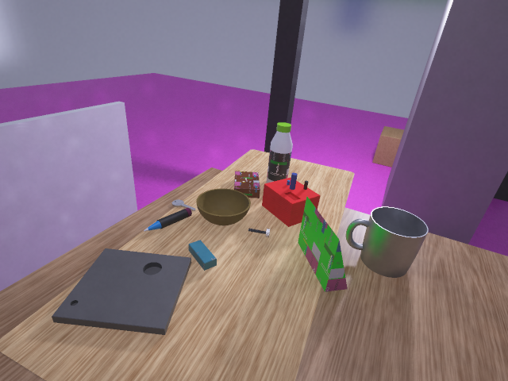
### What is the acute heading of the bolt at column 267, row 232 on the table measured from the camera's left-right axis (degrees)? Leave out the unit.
11

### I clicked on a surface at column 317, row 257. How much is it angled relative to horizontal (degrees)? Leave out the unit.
90

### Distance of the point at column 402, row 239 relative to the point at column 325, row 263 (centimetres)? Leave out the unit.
11.0

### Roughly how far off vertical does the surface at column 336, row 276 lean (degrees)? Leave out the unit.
0

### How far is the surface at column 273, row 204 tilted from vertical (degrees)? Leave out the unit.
0

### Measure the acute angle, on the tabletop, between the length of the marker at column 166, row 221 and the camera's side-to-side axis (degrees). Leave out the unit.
47

